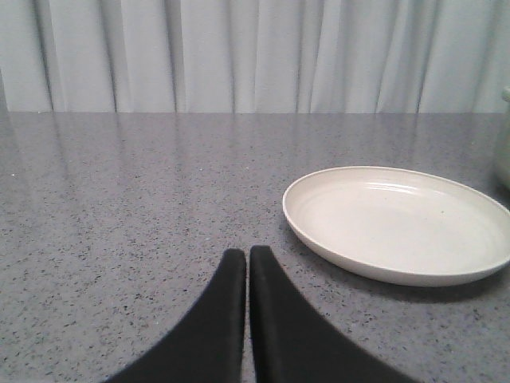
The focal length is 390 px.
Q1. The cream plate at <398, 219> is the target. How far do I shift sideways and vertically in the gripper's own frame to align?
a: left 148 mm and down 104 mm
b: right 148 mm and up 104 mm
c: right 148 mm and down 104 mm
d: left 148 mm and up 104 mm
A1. c

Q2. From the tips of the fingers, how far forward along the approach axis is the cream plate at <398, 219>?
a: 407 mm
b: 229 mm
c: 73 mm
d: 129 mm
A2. b

